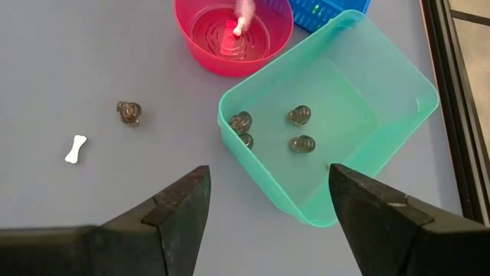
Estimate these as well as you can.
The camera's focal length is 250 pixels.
Down or up: in the picture, where is the teal bin located at (360, 131) compared with the bone located at (238, 29)?
Down.

Answer left or right: which side of the hand is the teal bin located at (360, 131) on in the photo?
Right.

The bone located at (238, 29) stays put; if you carried the teal bin located at (360, 131) there, would you move it right or left across the image?
Left.

